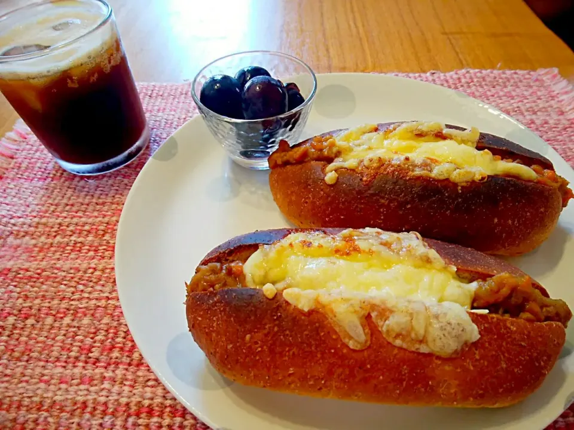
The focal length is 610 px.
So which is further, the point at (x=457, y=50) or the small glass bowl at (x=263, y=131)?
The point at (x=457, y=50).

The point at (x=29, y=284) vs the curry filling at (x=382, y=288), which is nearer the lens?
The curry filling at (x=382, y=288).

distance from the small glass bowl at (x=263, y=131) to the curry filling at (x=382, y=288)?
126 mm.

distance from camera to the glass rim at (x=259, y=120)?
332 mm.

